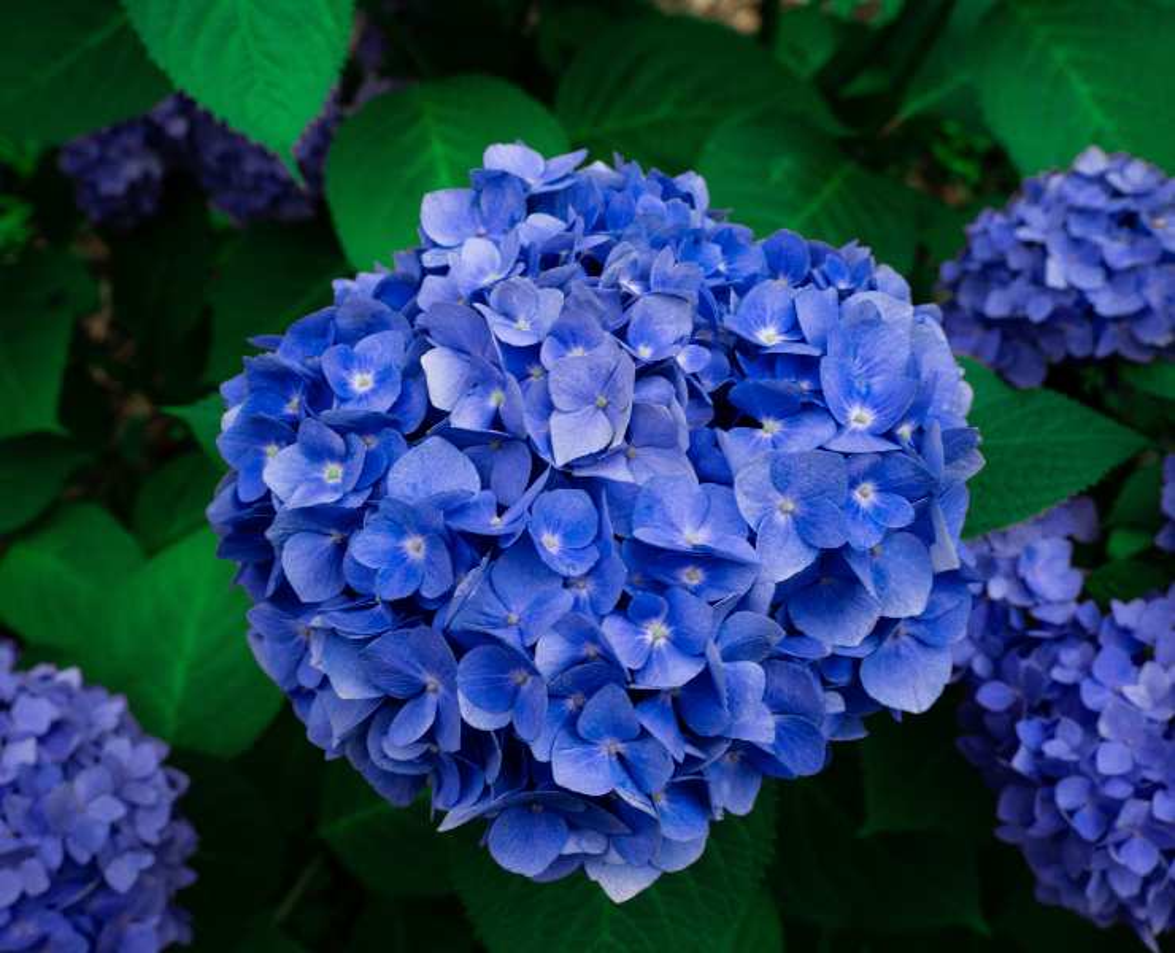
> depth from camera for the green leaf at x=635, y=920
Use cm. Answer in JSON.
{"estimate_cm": 42.5}
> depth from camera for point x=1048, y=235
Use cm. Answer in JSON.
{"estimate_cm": 51.0}
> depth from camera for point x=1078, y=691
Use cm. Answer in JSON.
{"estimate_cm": 45.6}
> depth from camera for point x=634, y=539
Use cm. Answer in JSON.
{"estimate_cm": 37.3}
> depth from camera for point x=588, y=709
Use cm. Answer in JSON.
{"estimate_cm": 36.0}
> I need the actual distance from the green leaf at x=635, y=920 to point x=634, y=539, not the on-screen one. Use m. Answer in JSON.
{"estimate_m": 0.106}
